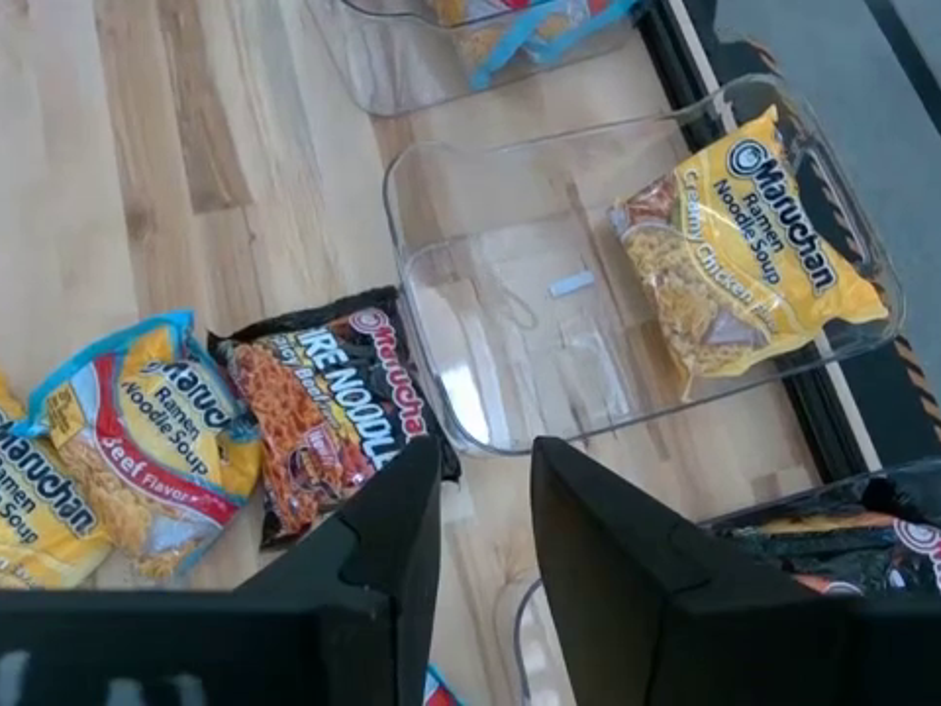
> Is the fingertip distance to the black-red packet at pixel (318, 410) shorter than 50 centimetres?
Yes.
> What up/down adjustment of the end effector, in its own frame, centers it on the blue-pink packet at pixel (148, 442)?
Down: 10.5 centimetres.
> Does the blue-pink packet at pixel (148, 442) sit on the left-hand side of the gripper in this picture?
Yes.
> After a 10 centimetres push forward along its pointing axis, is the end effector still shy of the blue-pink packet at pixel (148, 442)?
Yes.
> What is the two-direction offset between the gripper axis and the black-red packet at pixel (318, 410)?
Left: 7.2 centimetres and down: 9.6 centimetres.
